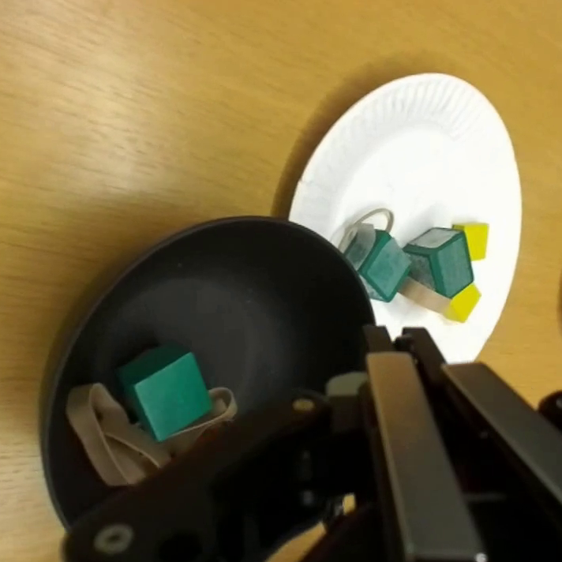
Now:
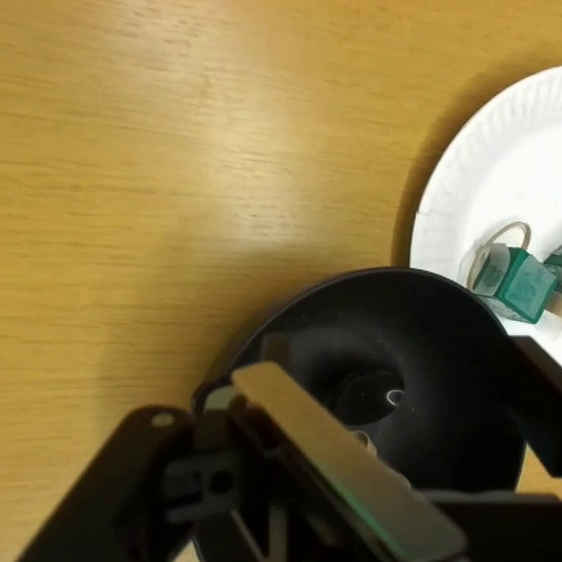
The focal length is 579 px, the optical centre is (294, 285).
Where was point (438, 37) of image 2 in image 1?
[337, 19]
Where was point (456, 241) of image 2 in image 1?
[330, 215]
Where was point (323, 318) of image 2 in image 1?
[197, 268]
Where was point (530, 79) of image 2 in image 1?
[411, 78]
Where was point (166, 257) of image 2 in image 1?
[39, 177]
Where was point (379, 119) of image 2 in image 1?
[274, 83]
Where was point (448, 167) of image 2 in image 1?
[332, 143]
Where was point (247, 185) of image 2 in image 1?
[137, 118]
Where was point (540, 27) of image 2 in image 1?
[423, 35]
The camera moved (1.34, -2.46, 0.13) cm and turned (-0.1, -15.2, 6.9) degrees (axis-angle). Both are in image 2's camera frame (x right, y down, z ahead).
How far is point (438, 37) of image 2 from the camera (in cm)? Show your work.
In image 1: (337, 19)
Lens distortion: small
With the camera's turn undone = (337, 19) rotated by (0.1, 15.2, -6.9) degrees = (463, -8)
Shift in y = -8 - 37 = -45 px
Pixels from centre = -8 - 285 = -293 px
Depth = (focal length * move down - pixels from centre * move ahead) / shift = (579 * (-2.46) - (-293) * 0.13) / (-45) = (-1424.34 - (-38.09)) / (-45) = -1386.25 / (-45) = 30.8 cm
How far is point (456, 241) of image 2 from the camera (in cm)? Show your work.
In image 1: (330, 215)
Lens distortion: small
With the camera's turn undone = (330, 215) rotated by (0.1, 15.2, -6.9) degrees = (481, 197)
Shift in y = 197 - 241 = -44 px
Pixels from centre = 197 - 285 = -88 px
Depth = (focal length * move down - pixels from centre * move ahead) / shift = (579 * (-2.46) - (-88) * 0.13) / (-44) = (-1424.34 - (-11.44)) / (-44) = -1412.9 / (-44) = 32.1 cm
